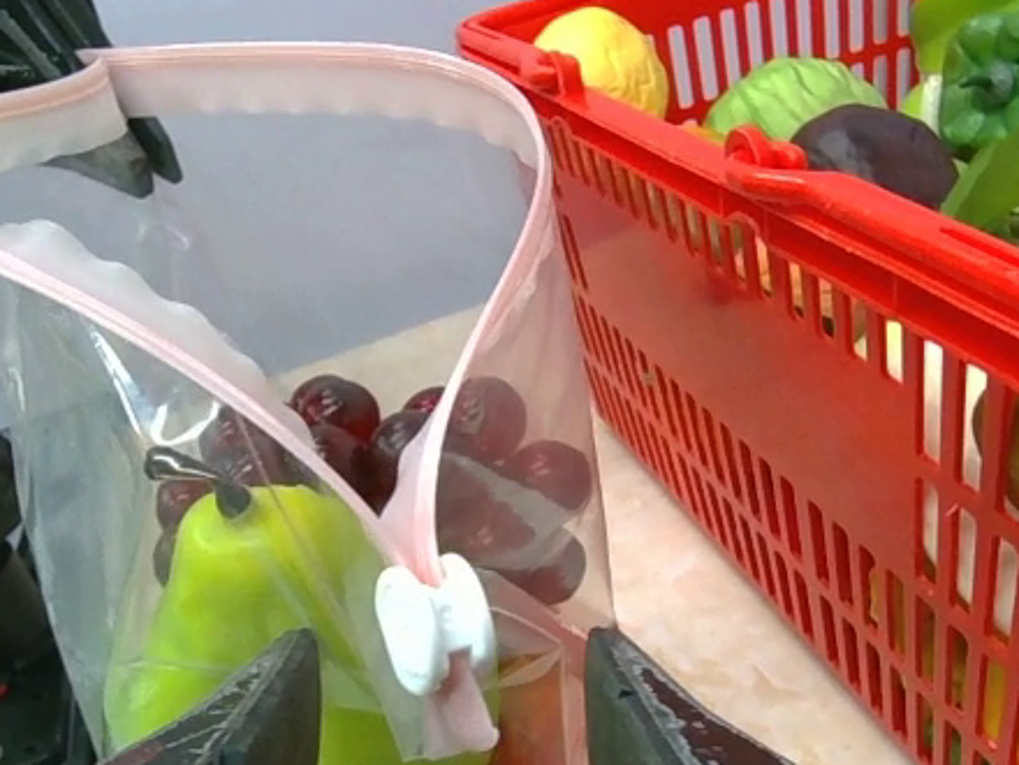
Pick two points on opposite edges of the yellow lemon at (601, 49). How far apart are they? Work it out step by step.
True size ≈ 6.4 cm
Opposite edges: (561, 17), (667, 100)
Size in the image = √((667 - 561)² + (100 - 17)²) = 135 px
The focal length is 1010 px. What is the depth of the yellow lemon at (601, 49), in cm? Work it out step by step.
Distance = focal length × true size / size in the image = 1010 × 6.4 / 135 = 47.9 cm
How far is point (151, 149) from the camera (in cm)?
23.5
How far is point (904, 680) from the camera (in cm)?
36.1
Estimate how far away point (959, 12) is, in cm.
51.5
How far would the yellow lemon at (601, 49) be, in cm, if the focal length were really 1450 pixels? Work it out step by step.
Distance = focal length × true size / size in the image = 1450 × 6.4 / 135 = 68.7 cm
